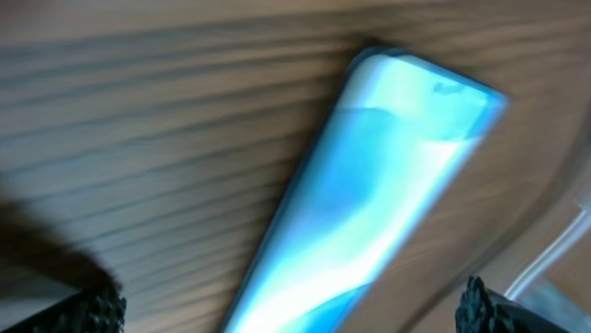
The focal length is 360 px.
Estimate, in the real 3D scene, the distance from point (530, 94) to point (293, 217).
The distance is about 12.9 centimetres.
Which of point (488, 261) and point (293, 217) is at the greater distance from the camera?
Point (488, 261) sits farther back.
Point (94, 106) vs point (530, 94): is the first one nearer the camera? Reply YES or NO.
YES
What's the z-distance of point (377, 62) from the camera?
Looks like 9.0 centimetres.
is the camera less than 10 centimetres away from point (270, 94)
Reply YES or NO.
YES
